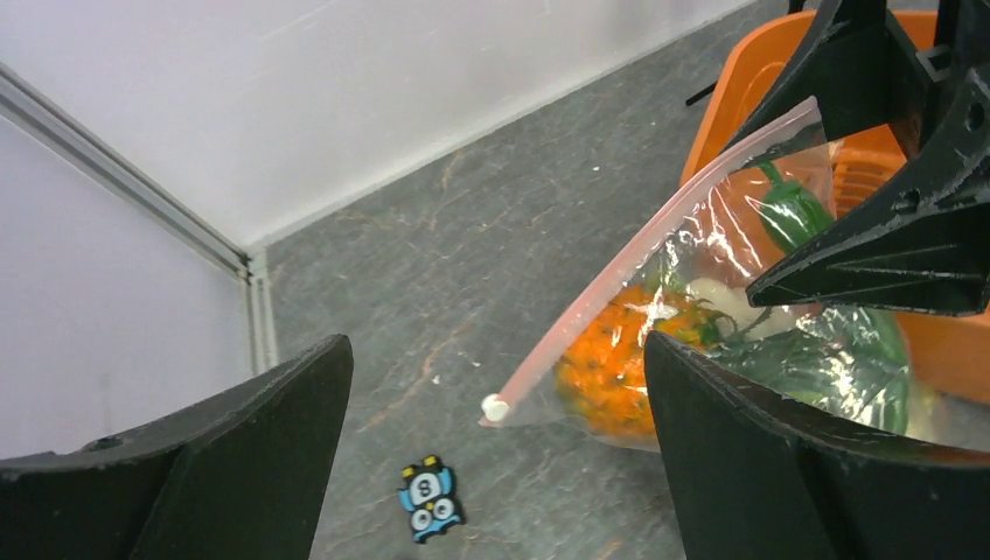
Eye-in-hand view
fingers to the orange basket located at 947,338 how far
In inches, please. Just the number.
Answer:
13.8
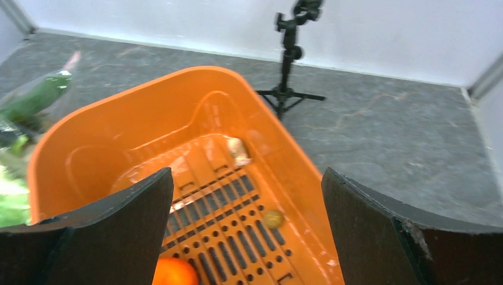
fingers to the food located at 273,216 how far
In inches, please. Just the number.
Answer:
9.6
